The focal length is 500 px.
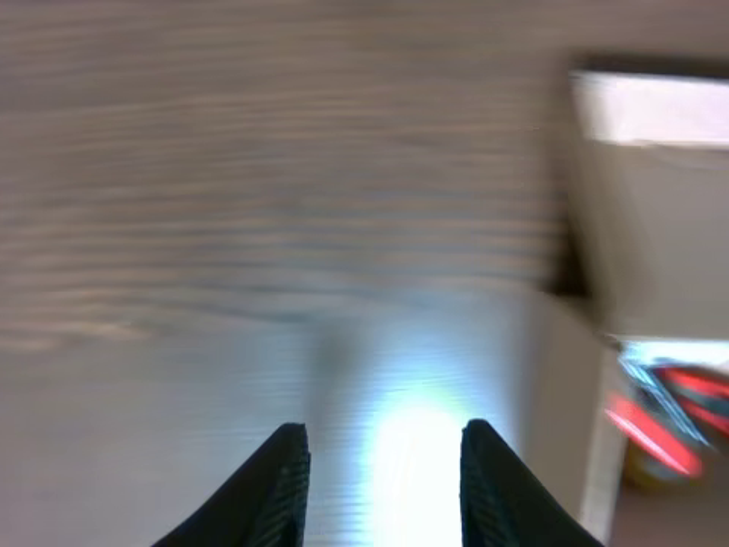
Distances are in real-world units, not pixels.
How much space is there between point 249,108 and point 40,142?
5.00 inches

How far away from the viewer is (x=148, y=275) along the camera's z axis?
313mm

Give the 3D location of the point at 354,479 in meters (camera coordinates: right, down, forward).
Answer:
(-0.007, 0.143, 0.342)

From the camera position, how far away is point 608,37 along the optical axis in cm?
28.4

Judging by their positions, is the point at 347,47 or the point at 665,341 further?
the point at 347,47

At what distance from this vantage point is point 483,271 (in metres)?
0.311

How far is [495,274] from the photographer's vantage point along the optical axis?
1.022 ft

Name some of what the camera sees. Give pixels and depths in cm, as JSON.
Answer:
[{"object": "container", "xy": [693, 228], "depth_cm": 26.4}]

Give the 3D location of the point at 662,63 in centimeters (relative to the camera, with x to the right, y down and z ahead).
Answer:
(17.7, -12.5, 28.6)

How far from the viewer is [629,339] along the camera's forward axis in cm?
22.9

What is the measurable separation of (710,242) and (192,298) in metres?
0.302

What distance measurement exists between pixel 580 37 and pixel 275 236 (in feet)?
0.709

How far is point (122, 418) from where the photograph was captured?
333mm

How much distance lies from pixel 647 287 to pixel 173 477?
12.62 inches

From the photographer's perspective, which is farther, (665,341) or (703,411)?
(703,411)

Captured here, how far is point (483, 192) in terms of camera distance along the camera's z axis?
30.1 cm

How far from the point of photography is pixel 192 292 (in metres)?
0.315

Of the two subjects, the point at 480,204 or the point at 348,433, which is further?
the point at 348,433
